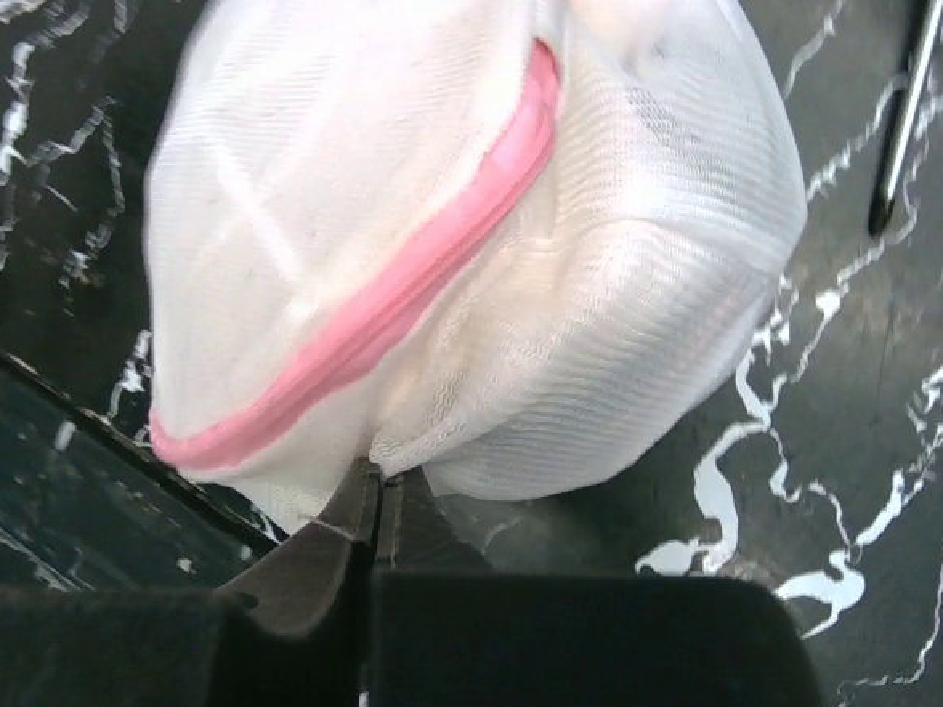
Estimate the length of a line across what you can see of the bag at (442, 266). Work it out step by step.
True size ≈ 13.2 cm
Endpoints: (148, 266), (783, 266)
Size in pixels = 783 − 148 = 635 px
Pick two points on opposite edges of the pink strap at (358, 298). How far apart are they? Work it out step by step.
True size ≈ 10.1 cm
Endpoints: (183, 466), (555, 111)
Size in pixels = √((555 − 183)² + (466 − 111)²) = 514 px
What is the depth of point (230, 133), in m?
0.14
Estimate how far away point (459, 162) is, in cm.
12.0
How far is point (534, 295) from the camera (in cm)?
12.5
